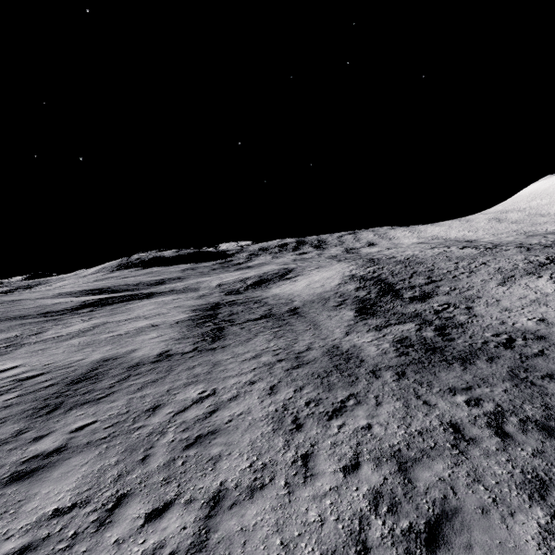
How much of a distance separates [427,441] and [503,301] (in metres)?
20.7

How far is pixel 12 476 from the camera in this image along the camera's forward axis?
7355mm

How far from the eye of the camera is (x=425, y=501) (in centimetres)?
574

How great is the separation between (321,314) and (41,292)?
73.8 m

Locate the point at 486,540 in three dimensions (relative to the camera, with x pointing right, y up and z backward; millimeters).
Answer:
(3384, -4281, -4926)

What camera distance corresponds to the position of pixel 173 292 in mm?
45750

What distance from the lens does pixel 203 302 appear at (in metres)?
32.4

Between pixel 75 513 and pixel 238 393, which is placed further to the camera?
pixel 238 393

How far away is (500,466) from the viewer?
650 cm

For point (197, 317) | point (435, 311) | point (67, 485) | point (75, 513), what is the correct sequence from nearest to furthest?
point (75, 513), point (67, 485), point (435, 311), point (197, 317)

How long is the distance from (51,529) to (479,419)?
1027 cm

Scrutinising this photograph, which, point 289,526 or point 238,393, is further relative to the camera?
point 238,393

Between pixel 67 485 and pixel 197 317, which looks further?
pixel 197 317

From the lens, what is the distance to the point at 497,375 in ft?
36.3

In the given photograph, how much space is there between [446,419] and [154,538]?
757 centimetres

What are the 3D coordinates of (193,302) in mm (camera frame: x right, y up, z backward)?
(-9541, -2835, -33549)

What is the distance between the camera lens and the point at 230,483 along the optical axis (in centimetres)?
656

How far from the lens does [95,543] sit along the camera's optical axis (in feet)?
17.6

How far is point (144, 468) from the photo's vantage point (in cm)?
728

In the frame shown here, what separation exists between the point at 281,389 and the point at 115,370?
8.84 metres

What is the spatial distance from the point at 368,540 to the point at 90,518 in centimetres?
535

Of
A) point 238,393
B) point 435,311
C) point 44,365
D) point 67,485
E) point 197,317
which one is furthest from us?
point 197,317

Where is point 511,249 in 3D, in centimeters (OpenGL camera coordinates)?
(3554, 422, -4544)
